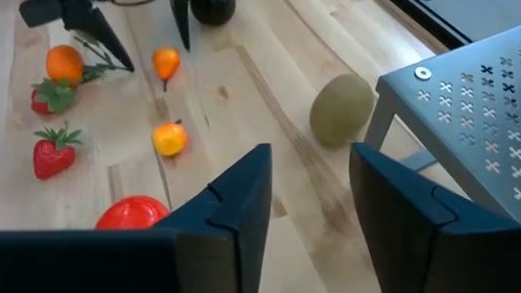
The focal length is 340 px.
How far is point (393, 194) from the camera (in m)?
0.075
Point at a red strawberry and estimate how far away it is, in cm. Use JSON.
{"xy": [54, 155], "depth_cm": 29.0}
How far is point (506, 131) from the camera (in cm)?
16.9
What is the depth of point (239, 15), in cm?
46.5
